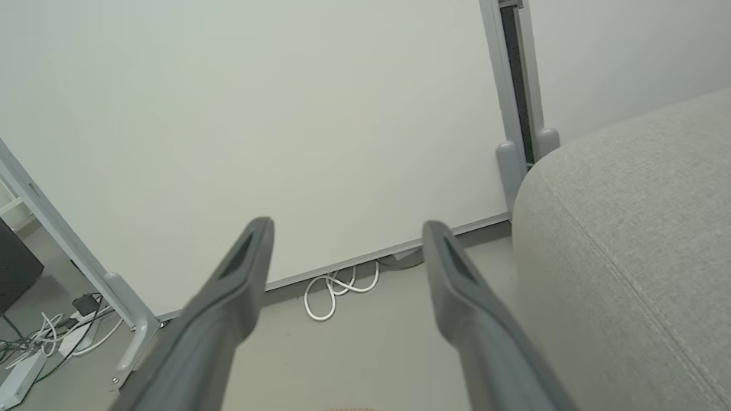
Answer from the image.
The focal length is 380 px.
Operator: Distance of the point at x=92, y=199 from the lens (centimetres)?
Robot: 78.5
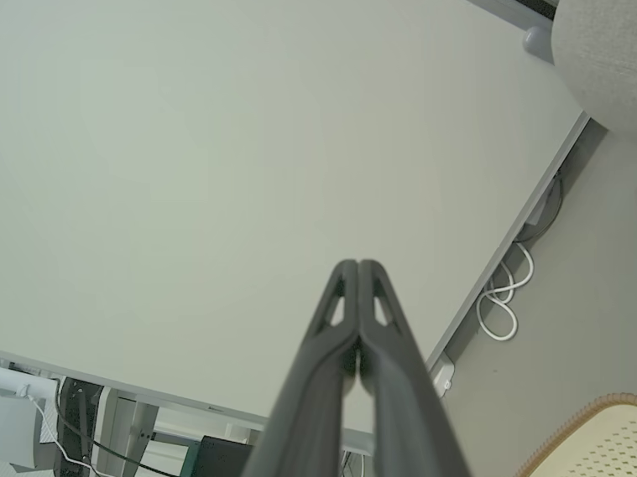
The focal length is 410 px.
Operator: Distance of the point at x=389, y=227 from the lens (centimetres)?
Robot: 77.4
